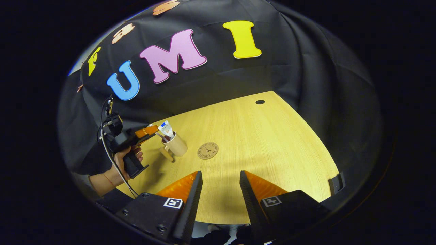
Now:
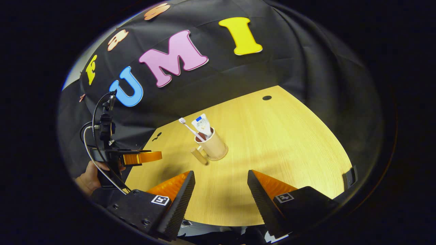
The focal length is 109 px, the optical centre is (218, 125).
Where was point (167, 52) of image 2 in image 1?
[168, 50]
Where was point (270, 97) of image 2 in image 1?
[263, 101]
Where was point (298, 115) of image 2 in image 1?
[288, 121]
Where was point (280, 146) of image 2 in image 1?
[268, 150]
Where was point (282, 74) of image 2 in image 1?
[278, 80]
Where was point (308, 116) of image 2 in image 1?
[298, 123]
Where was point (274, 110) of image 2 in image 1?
[266, 115]
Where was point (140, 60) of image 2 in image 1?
[141, 55]
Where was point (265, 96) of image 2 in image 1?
[258, 100]
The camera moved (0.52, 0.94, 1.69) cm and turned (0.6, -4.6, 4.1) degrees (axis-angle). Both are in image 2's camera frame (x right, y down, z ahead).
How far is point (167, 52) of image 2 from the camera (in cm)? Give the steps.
In image 1: (168, 50)
Lens distortion: too large to triangulate
Estimated depth ≈ 44.6 cm
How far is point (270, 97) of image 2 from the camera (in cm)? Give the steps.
In image 1: (263, 101)
Lens distortion: too large to triangulate
Estimated depth ≈ 52.4 cm
